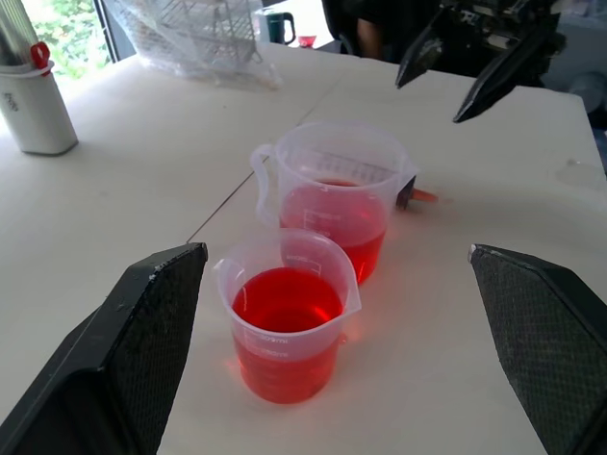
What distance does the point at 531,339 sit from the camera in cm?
7.4

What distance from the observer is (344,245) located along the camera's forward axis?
291 mm

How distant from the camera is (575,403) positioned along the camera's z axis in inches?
2.45

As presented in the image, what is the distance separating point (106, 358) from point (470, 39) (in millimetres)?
320

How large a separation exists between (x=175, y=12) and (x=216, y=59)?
8.2 centimetres

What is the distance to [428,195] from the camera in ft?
1.315

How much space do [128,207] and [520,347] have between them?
37.9 cm

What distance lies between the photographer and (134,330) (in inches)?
2.46

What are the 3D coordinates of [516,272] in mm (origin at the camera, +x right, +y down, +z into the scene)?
(45, 10, 80)

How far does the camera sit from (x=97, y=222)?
0.363 m

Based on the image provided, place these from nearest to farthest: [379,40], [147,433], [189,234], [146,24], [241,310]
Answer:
[147,433] → [241,310] → [189,234] → [146,24] → [379,40]

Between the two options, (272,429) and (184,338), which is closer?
(184,338)

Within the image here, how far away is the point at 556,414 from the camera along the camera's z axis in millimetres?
66

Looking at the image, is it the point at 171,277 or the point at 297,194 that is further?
the point at 297,194

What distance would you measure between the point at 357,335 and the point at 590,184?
1.226ft

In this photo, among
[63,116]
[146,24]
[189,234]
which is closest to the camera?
[189,234]

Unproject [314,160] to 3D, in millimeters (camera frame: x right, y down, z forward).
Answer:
(9, -58, 330)

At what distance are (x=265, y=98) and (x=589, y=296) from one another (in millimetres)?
569

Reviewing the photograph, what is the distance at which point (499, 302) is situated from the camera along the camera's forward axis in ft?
0.281

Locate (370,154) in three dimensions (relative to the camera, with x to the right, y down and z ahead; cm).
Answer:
(5.5, -6.0, 31.3)

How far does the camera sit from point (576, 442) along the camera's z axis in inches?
2.47

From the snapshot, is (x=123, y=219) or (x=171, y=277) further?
(x=123, y=219)

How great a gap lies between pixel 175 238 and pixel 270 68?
1.306ft
